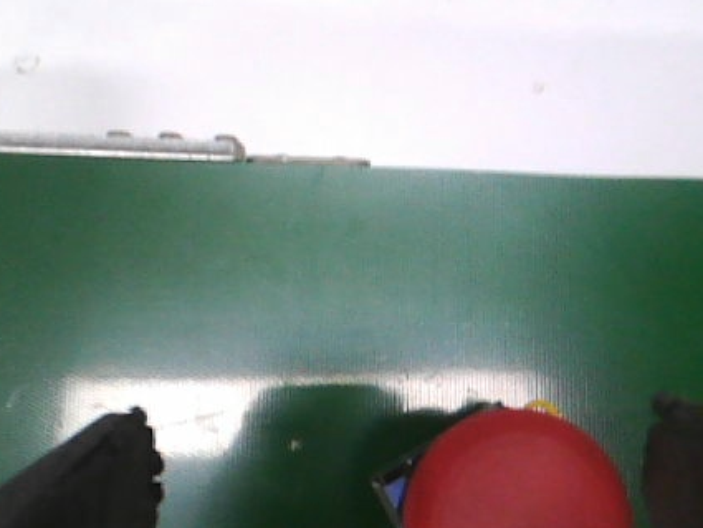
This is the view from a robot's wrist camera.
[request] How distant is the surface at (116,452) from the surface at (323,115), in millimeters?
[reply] 200 mm.
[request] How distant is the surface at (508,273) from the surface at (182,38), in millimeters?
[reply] 153 mm.
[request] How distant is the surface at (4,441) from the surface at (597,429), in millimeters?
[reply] 148 mm.
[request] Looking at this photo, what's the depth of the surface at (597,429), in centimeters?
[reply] 20.6 cm.
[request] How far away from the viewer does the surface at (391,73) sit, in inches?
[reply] 11.5 in.
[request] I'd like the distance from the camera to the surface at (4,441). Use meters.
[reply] 0.206 m.
